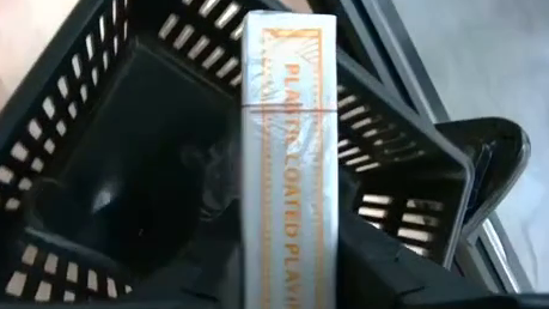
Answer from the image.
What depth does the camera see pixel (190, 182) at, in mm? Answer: 151 mm
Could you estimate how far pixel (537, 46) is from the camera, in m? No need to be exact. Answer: 2.04 m
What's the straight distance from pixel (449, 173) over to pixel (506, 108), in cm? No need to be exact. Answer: 196 cm
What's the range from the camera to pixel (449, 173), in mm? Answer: 166 mm
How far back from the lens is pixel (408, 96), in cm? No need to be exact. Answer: 21 cm
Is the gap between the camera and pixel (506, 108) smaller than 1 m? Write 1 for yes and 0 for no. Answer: 0
